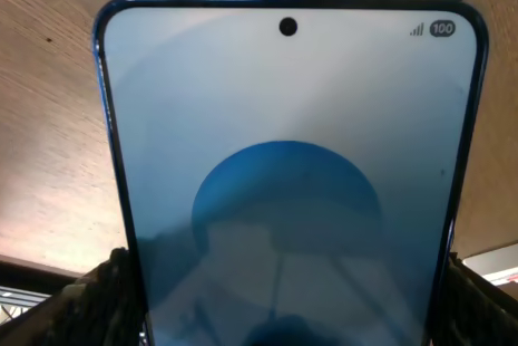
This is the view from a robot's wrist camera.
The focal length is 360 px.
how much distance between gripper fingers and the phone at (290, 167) Around 1.3 in, I'd say.
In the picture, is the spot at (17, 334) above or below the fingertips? The spot at (17, 334) appears below the fingertips in the picture.
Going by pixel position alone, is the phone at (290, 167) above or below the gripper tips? In the image, the phone at (290, 167) is above the gripper tips.
